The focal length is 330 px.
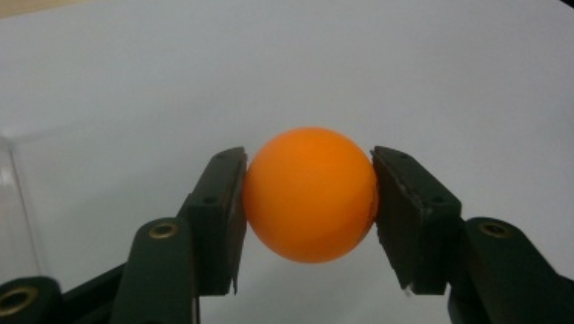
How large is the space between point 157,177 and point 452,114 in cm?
21.8

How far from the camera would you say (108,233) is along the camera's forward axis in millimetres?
170

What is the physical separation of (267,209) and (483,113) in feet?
0.80

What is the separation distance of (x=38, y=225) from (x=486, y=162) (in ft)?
0.92

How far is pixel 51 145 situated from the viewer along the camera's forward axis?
0.623ft

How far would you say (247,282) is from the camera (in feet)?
0.55

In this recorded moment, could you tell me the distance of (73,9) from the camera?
252 millimetres

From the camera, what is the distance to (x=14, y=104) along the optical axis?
0.20 meters

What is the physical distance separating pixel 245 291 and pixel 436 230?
0.392 feet

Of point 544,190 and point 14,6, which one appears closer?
point 544,190

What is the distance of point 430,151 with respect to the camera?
0.23 meters

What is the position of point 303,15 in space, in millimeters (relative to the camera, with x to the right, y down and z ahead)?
(15, -131, 292)

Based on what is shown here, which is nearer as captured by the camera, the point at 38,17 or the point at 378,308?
the point at 378,308

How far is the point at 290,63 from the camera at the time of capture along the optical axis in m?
0.26

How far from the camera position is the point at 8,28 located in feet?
0.76

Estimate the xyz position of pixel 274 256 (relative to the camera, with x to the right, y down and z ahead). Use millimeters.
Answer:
(-7, 50, 178)

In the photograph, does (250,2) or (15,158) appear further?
(250,2)

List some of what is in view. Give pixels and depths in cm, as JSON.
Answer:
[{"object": "orange ball", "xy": [311, 193], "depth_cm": 7.8}]
